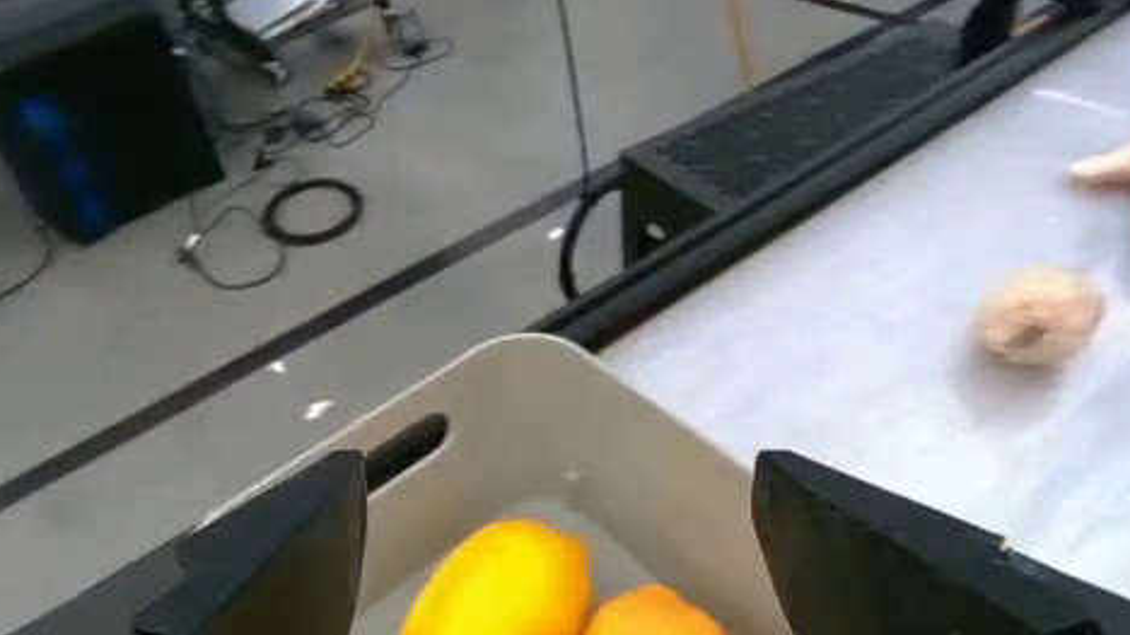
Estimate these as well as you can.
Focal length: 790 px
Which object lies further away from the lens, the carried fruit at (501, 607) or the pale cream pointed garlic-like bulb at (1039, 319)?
pale cream pointed garlic-like bulb

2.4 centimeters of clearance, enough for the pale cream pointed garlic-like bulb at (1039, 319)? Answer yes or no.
no

